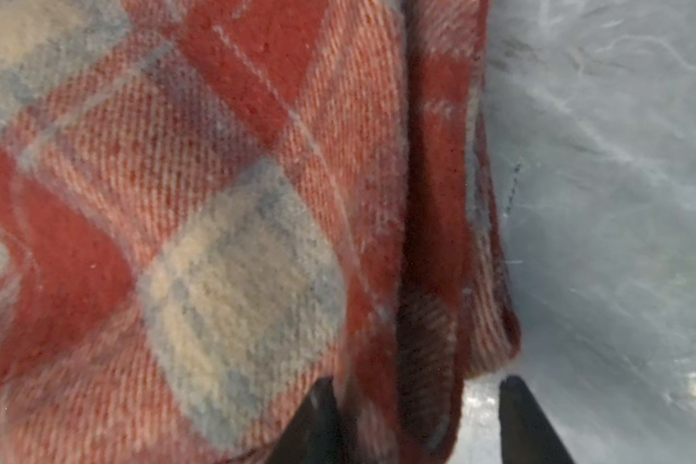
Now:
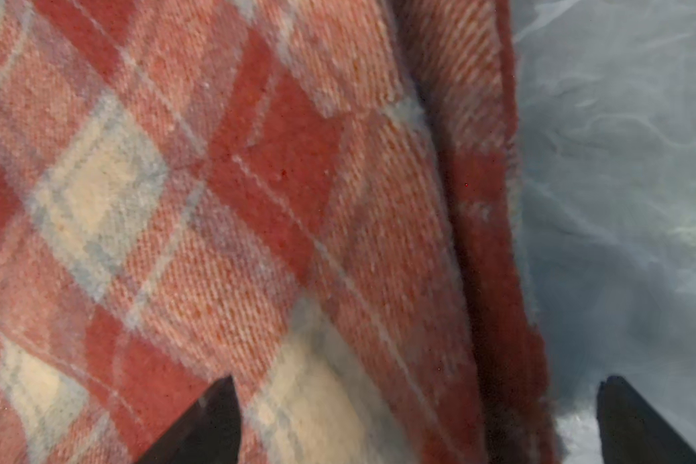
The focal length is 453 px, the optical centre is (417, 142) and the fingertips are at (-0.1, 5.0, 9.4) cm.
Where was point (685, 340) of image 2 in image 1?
[687, 256]
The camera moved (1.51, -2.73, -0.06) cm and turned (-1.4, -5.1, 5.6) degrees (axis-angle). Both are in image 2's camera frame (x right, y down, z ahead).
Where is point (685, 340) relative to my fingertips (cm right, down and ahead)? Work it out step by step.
In image 1: (687, 256)
Lens distortion: small
With the camera's turn undone = (687, 256) rotated by (1.4, 5.1, -5.6) degrees = (753, 221)
Parallax in y = 221 − 340 = -119 px
Pixels from centre = 221 − 142 = 79 px
Depth = (focal length × move down − pixels from centre × move ahead) / parallax = (453 × (-2.73) − 79 × (-0.06)) / (-119) = (-1236.69 − (-4.74)) / (-119) = -1231.95 / (-119) = 10.4 cm
Right of the camera ≈ 6.2 cm
Down from the camera ≈ 4.3 cm
Offset = (right, down, depth) − fingertips = (6.2, 4.3, 10.4) − (-0.1, 5.0, 9.4) = (6.3, -0.7, 1.0) cm
Would the fingertips close on that exact spot? no
